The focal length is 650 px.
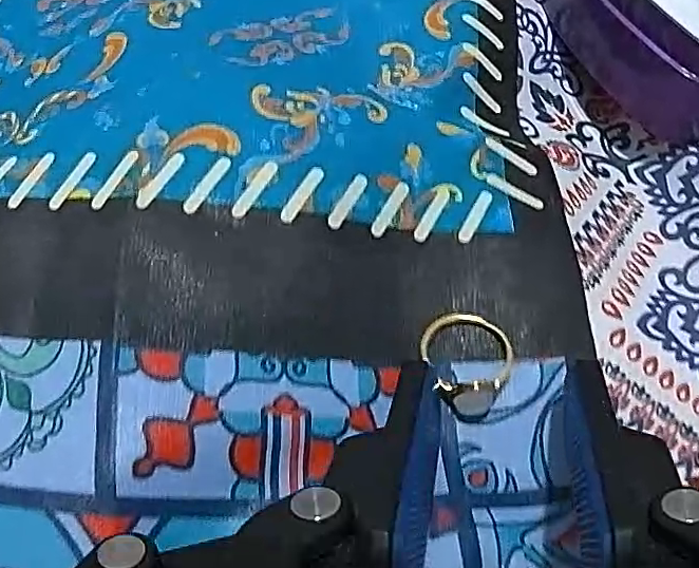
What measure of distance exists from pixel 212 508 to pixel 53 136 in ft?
0.284

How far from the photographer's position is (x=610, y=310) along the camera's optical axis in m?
0.138

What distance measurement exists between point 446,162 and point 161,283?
7.0 centimetres

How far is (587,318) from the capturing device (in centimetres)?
13.5

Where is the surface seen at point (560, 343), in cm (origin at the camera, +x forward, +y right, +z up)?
(13.1, 4.4, -1.3)

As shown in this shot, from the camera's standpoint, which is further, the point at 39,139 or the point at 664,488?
the point at 39,139

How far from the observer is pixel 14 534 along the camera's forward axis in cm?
9.9

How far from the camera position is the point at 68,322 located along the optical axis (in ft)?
0.379

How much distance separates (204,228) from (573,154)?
0.103 meters

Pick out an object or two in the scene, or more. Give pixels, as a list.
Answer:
- gold ring (467, 349)

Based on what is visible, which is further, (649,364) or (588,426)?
(649,364)

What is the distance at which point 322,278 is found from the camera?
0.128 meters

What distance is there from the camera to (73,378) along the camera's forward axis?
0.111 meters

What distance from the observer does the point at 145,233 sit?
0.124 m

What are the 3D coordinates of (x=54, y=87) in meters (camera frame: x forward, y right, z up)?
(0.146, -0.077, 0.046)

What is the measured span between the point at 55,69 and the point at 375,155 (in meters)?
0.088

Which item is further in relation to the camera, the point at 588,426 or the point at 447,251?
the point at 447,251

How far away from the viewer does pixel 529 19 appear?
0.598 ft
